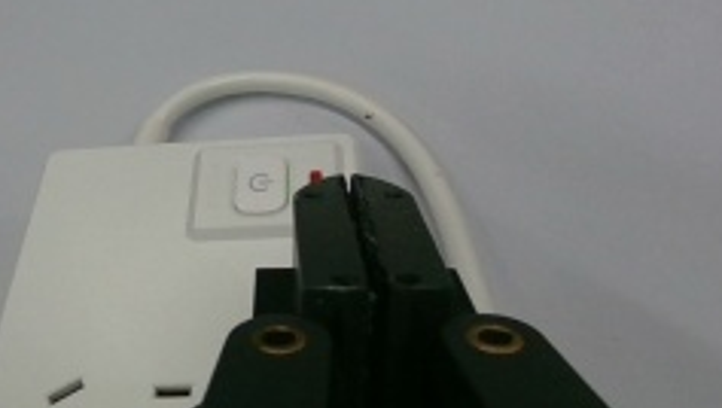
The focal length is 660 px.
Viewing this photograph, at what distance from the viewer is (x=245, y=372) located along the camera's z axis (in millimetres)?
64

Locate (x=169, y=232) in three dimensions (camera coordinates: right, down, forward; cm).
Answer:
(-4.7, 0.7, 15.8)

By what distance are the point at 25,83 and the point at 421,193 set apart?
147mm

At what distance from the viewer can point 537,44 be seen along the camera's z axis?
0.234 metres

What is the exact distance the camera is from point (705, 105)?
216mm

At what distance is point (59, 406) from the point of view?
13.2cm

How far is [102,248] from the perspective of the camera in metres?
0.156

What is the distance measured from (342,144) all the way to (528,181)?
0.059 m

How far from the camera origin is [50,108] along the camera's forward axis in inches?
8.59

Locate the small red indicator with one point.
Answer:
(318, 178)

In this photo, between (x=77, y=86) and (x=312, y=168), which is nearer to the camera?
(x=312, y=168)

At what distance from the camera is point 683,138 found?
208 mm

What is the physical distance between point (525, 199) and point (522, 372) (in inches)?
5.24

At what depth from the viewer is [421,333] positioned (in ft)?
0.254

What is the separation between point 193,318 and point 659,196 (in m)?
0.133

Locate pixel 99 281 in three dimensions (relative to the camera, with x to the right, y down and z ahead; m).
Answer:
(-0.061, 0.018, 0.150)

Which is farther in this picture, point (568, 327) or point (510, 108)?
point (510, 108)

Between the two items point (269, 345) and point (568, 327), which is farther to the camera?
point (568, 327)

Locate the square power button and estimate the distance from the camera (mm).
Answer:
(257,190), 163 mm
